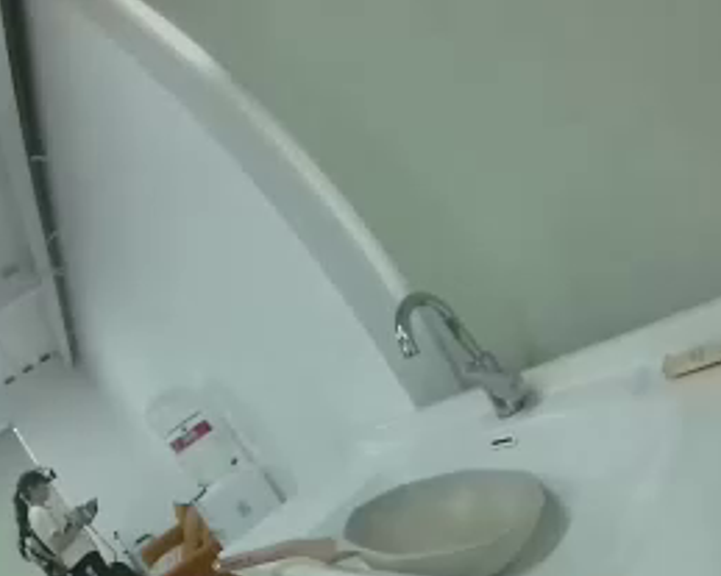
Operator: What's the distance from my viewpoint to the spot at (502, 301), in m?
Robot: 0.960 m.
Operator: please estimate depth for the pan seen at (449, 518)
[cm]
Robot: About 72.4 cm from the camera.
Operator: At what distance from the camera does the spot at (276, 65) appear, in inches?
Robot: Estimated at 43.0 in.
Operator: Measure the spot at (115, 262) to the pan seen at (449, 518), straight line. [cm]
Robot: 179.5 cm or so.
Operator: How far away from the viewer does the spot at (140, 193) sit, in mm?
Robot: I'd estimate 1407 mm.
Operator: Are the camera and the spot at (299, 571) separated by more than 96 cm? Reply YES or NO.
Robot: NO
